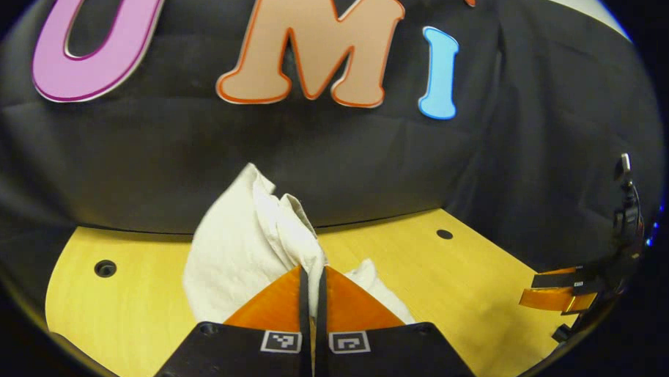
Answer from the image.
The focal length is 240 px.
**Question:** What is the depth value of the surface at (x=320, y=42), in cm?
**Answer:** Looks like 27.4 cm.

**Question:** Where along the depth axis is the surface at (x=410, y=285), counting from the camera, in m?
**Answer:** About 0.459 m.

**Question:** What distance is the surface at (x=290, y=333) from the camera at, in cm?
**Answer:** Looks like 7.1 cm.

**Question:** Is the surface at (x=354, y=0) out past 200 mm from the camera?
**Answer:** Yep.

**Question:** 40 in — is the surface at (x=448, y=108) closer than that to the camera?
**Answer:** Yep.

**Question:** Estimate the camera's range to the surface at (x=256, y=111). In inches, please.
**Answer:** Estimated at 11.9 in.

